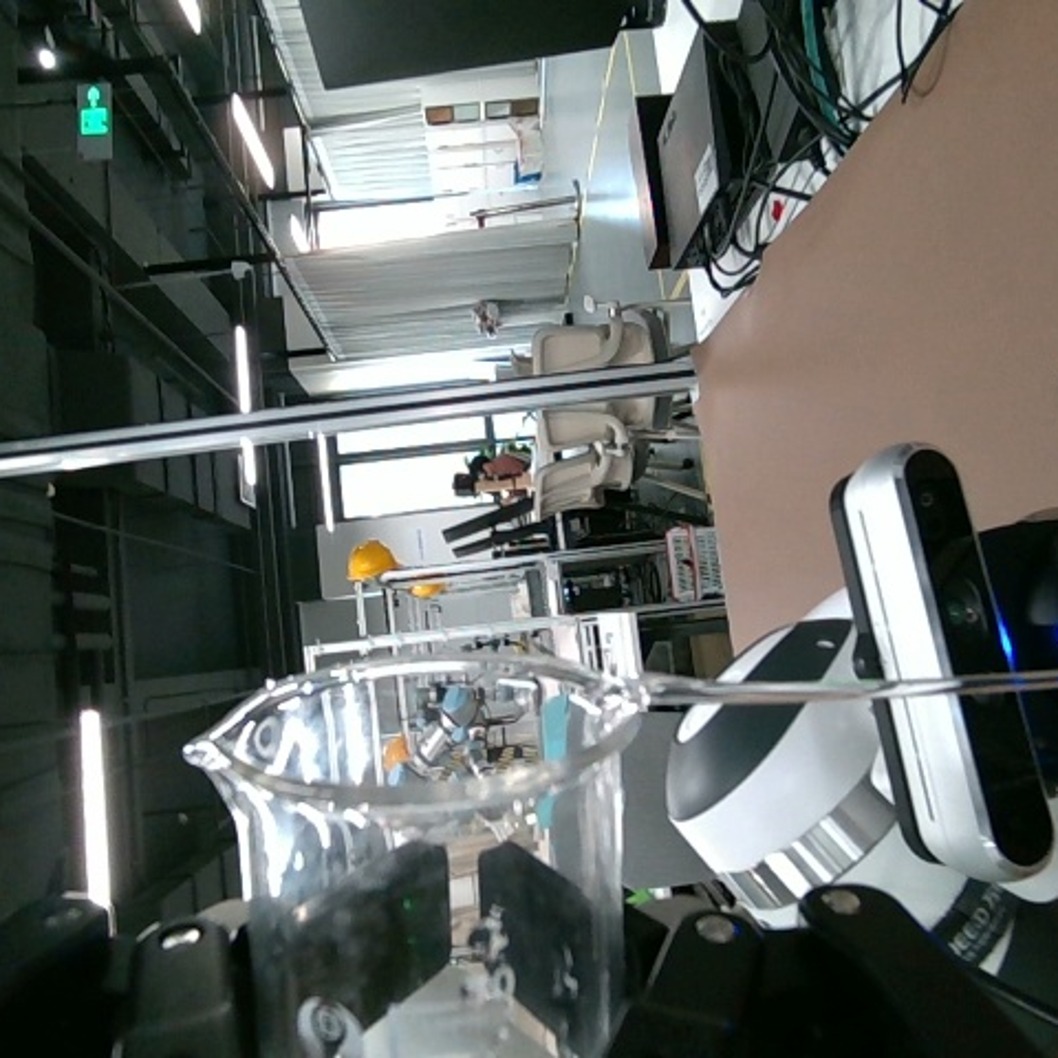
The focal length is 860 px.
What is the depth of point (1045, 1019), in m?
0.216
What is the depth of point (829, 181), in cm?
74.2
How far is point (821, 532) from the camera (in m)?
0.855
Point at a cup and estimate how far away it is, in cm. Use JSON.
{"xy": [426, 803], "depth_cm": 9.3}
